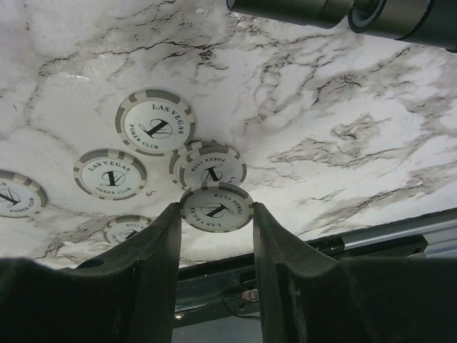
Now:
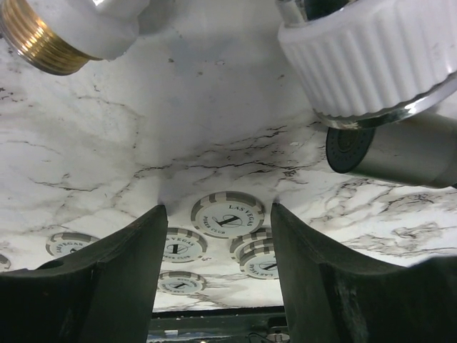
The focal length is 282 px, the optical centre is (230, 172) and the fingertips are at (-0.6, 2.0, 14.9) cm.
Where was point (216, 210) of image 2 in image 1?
[140, 113]
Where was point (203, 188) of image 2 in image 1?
[120, 85]
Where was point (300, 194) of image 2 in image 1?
[225, 85]
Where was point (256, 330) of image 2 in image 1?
[230, 292]
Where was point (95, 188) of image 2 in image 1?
[0, 97]
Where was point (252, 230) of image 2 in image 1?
[186, 140]
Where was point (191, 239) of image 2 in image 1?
[124, 161]
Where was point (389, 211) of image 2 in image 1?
[321, 102]
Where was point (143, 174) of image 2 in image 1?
[49, 70]
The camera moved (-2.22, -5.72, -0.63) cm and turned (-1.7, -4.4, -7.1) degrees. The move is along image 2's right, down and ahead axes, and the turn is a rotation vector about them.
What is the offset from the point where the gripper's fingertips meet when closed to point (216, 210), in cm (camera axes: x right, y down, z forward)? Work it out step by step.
In image 1: (140, 113)
Lens distortion: small
Without the rotation = (140, 113) rotated by (1.7, 4.4, 7.1) degrees = (171, 96)
Parallax in y = 96 - 210 = -114 px
Pixels from centre = 96 - 172 = -76 px
Depth = (focal length · move down - pixels from centre · move ahead) / parallax = (282 · (-5.72) - (-76) · (-0.63)) / (-114) = (-1613.04 - 47.88) / (-114) = -1660.92 / (-114) = 14.6 cm
Right of the camera = (x - centre x) · depth / focal length = (216 - 230) · 14.6 / 282 = -0.7 cm
Down from the camera = (y - centre y) · depth / focal length = (210 - 172) · 14.6 / 282 = 2.0 cm
From the fingertips = (right, down, depth) - fingertips = (-0.7, 2.0, 14.6) - (-0.6, 2.0, 14.9) = (-0.1, 0.0, -0.3) cm
Between the fingers? yes
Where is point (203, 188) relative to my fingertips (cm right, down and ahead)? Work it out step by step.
In image 1: (120, 85)
Lens distortion: small
Without the rotation = (120, 85) rotated by (1.7, 4.4, 7.1) degrees = (155, 67)
Parallax in y = 67 - 188 = -121 px
Pixels from centre = 67 - 172 = -105 px
Depth = (focal length · move down - pixels from centre · move ahead) / parallax = (282 · (-5.72) - (-105) · (-0.63)) / (-121) = (-1613.04 - 66.15) / (-121) = -1679.19 / (-121) = 13.9 cm
Right of the camera = (x - centre x) · depth / focal length = (203 - 230) · 13.9 / 282 = -1.3 cm
Down from the camera = (y - centre y) · depth / focal length = (188 - 172) · 13.9 / 282 = 0.8 cm
From the fingertips = (right, down, depth) - fingertips = (-1.3, 0.8, 13.9) - (-0.6, 2.0, 14.9) = (-0.7, -1.2, -1.0) cm
Between the fingers? maybe
